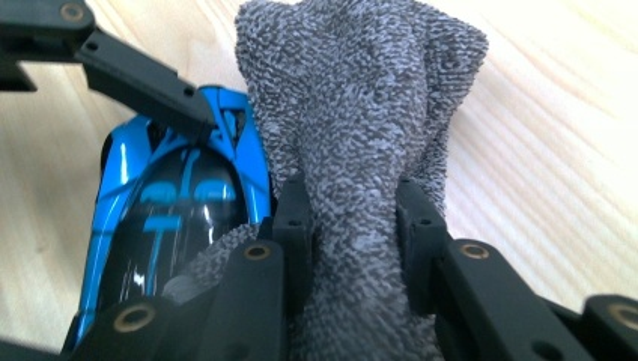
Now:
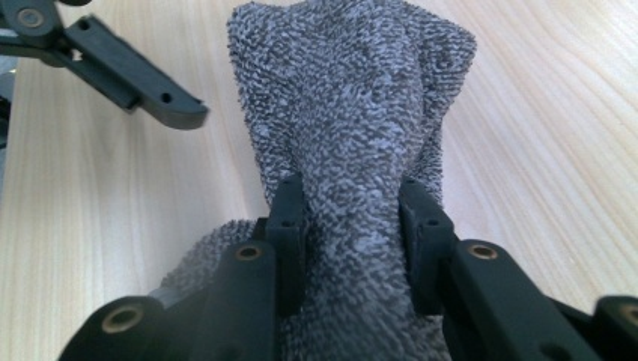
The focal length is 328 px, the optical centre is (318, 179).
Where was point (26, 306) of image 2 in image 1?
out of view
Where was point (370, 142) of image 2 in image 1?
moved
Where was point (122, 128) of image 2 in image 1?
out of view
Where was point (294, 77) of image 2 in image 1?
moved
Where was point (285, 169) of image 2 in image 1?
moved
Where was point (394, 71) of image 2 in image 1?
moved
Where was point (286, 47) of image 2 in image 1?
moved
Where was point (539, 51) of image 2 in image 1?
out of view
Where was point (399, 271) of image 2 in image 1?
on the gripper
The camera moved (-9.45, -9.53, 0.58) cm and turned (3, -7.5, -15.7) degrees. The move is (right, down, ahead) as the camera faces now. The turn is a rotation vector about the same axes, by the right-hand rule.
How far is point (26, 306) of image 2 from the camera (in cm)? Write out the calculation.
Same point in image 1: out of view, so can't triangulate
Depth ≈ 17.6 cm
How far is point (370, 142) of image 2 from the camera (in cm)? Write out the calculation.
Same point in image 1: it moved, so can't triangulate
Depth ≈ 7.3 cm
